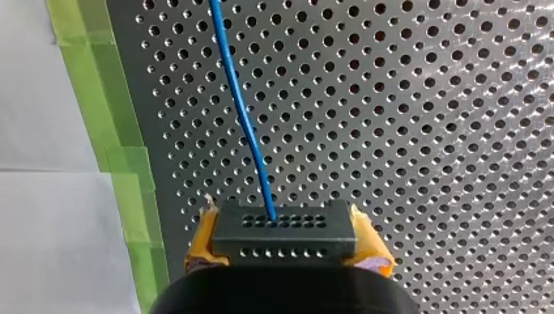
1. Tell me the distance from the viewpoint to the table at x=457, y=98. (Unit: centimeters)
32.7
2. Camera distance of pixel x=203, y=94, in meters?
0.341
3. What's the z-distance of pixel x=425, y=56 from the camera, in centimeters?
31.4
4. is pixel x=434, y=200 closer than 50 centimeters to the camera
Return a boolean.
true
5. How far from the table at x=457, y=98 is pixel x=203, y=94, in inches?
8.4
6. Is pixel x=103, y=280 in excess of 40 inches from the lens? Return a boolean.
false
